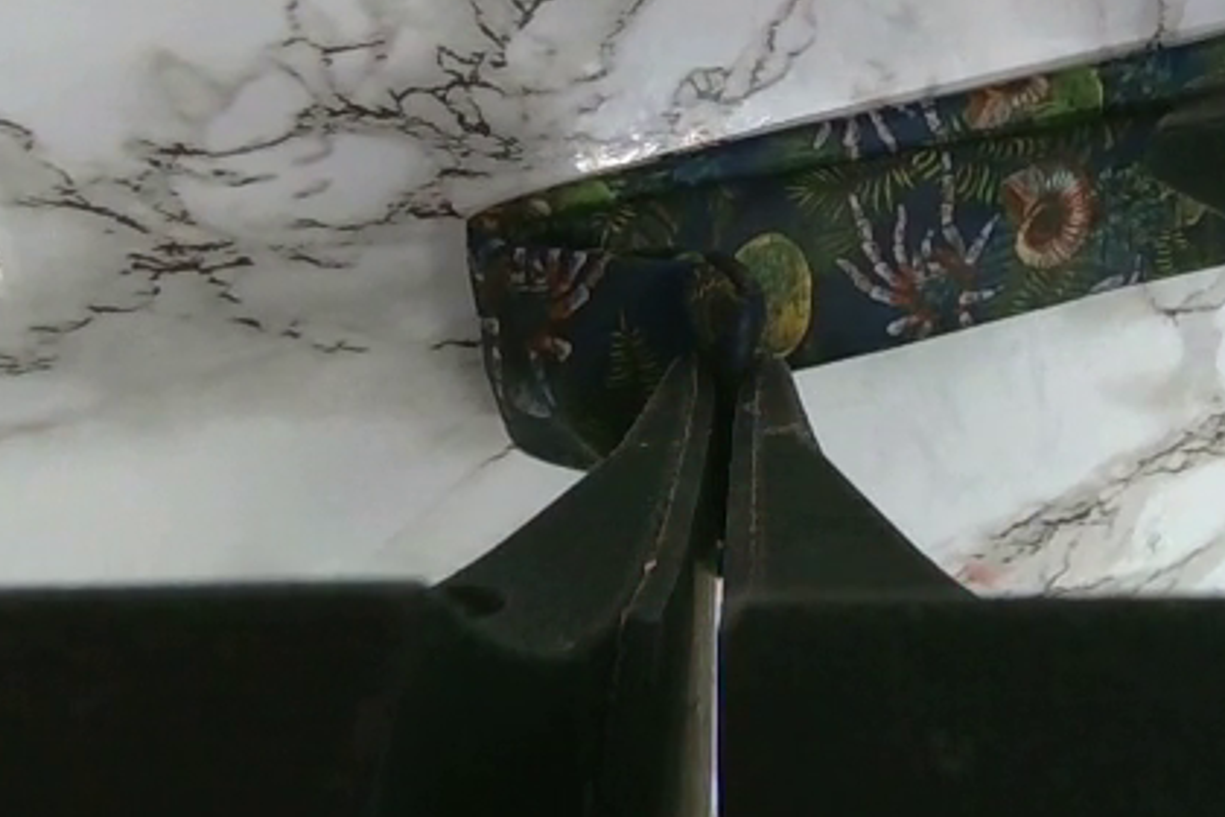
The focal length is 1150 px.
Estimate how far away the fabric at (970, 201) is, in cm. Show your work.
Real size: about 4.2 cm
Edge pixels: (939, 98), (1005, 316)
Size in pixels = sqrt((1005 - 939)^2 + (316 - 98)^2) = 228 px
Distance from the camera = focal length * real size / size in pixels = 1150 * 4.2 / 228 = 21.2 cm
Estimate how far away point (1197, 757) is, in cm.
3.1
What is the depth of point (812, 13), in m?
0.187
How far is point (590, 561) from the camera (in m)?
0.083
